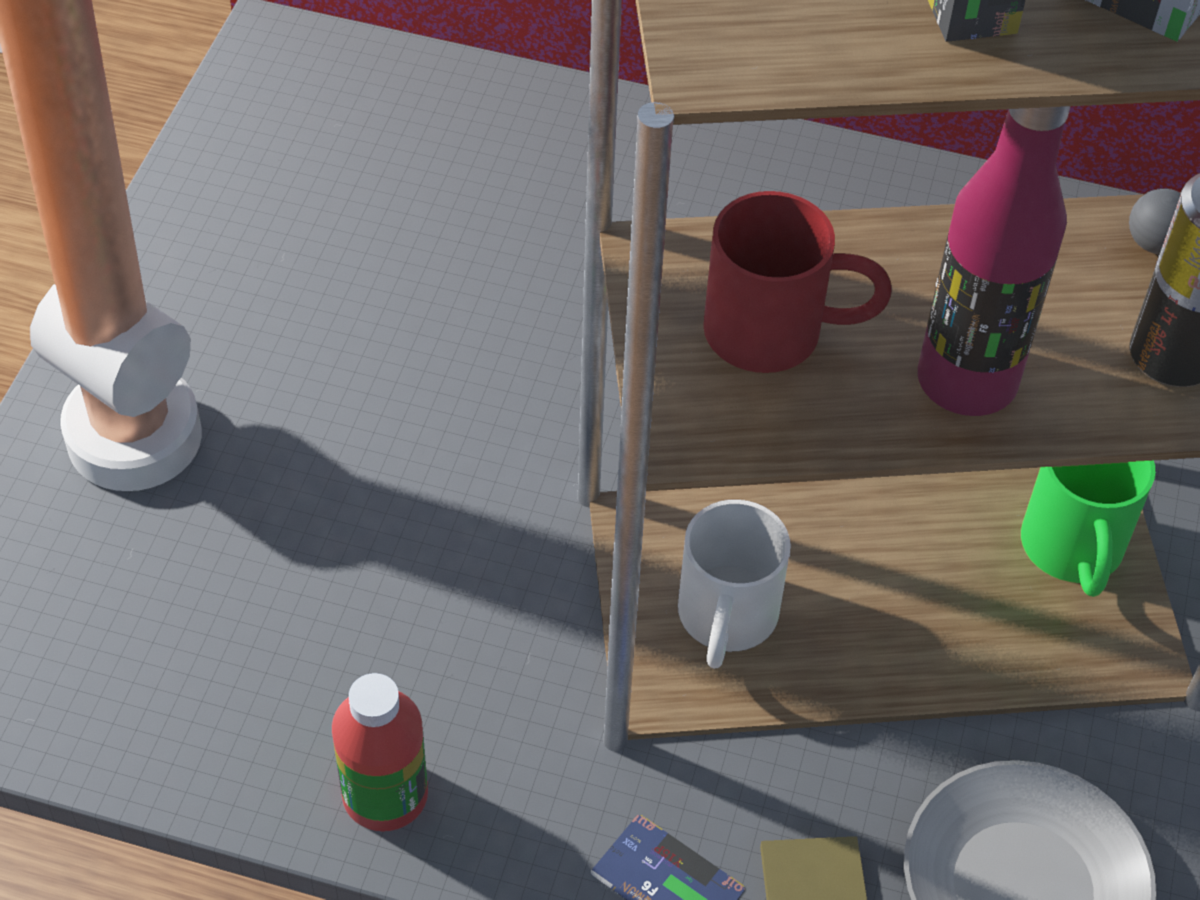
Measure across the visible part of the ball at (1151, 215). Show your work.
Physical size ≈ 3.6 cm
Opposite edges: (1140, 246), (1161, 189)
Size in pixels = √((1161 − 1140)² + (246 − 189)²) = 61 px
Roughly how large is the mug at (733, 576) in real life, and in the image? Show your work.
Physical size ≈ 10.4 cm
Opposite edges: (726, 650), (741, 500)
Size in pixels = √((741 − 726)² + (650 − 500)²) = 151 px
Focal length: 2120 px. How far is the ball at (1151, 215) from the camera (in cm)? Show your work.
Distance = focal length × physical size / size in pixels = 2120 × 3.6 / 61 = 125.1 cm
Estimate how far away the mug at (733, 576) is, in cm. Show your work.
Distance = focal length × physical size / size in pixels = 2120 × 10.4 / 151 = 146.0 cm
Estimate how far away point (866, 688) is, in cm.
144.2
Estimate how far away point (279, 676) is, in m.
1.444
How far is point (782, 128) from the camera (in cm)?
177.3
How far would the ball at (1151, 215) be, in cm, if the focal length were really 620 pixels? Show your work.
Distance = focal length × physical size / size in pixels = 620 × 3.6 / 61 = 36.6 cm
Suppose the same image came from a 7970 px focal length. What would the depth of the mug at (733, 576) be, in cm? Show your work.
Distance = focal length × physical size / size in pixels = 7970 × 10.4 / 151 = 548.9 cm
